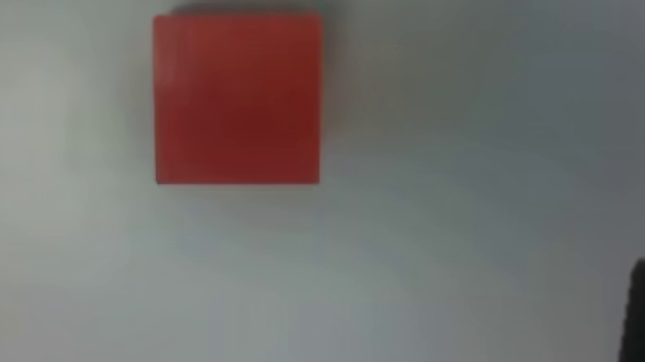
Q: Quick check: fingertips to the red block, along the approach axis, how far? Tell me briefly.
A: Looks like 10.9 centimeters.
